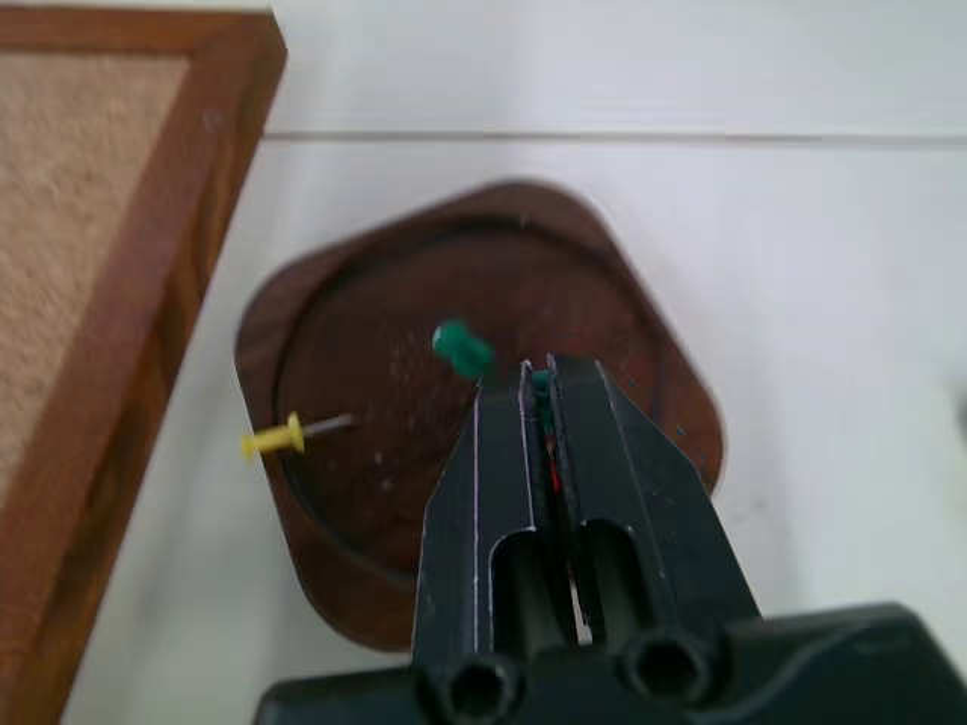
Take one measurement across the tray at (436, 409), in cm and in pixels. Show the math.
Actual size ≈ 9.4 cm
Edge pixels: (274, 495), (648, 299)
Apparent size = √((648 - 274)² + (495 - 299)²) = 422 px
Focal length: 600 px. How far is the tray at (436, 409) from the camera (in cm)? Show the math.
Distance from the camera = focal length × actual size / apparent size = 600 × 9.4 / 422 = 13.4 cm
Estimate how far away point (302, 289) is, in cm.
13.8
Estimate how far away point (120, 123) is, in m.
0.157
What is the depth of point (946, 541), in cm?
12.3
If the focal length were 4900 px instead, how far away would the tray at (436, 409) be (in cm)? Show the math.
Distance from the camera = focal length × actual size / apparent size = 4900 × 9.4 / 422 = 109.1 cm
